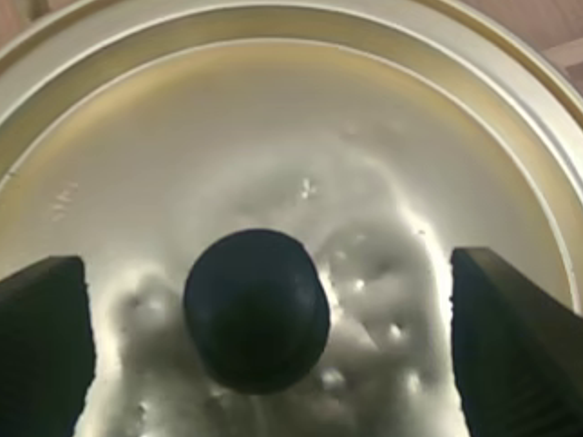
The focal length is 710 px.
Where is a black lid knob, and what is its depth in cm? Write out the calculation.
Position in the image: (256, 310)
Edges: (193, 343), (320, 280)
Span in the image = √((320 - 193)² + (343 - 280)²) = 142 px
True span ≈ 2.4 cm
Depth = focal length · true span / span in the image = 710 · 2.4 / 142 = 12.0 cm
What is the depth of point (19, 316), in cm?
10.1
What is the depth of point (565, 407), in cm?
7.3
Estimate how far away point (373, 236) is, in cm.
14.9
